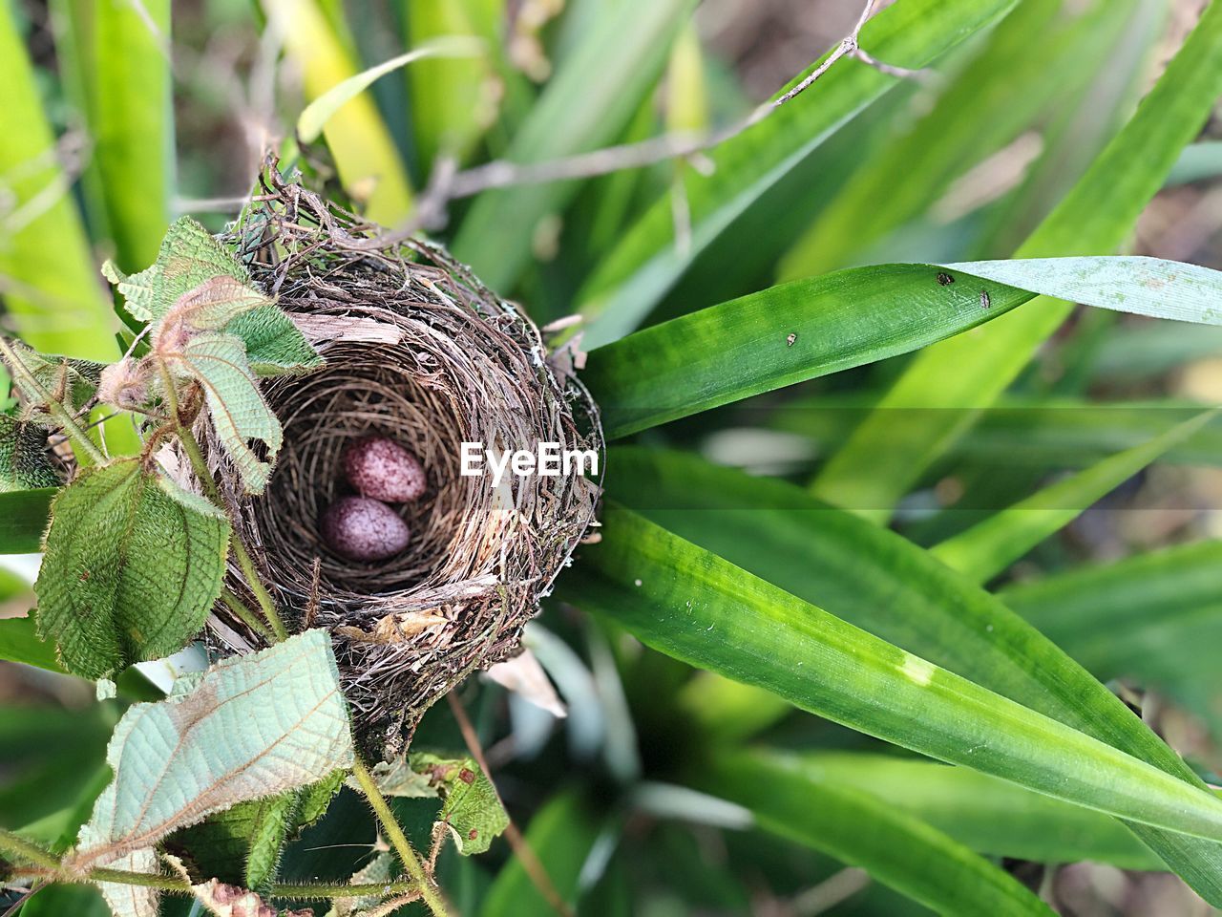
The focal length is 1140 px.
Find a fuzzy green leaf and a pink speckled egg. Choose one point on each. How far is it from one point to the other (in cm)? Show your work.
Fuzzy green leaf: at (221, 746), depth ≈ 18.8 cm
Pink speckled egg: at (365, 528), depth ≈ 30.6 cm
Gap across the image ≈ 2.9 cm
Depth gap = 30.6 - 18.8 = 11.8 cm
Total distance = sqrt(gap across the image^2 + depth gap^2) = sqrt(2.9^2 + 11.8^2) = 12.2 cm
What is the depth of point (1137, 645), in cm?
32.0
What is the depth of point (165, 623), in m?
0.200
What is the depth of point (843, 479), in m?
0.330
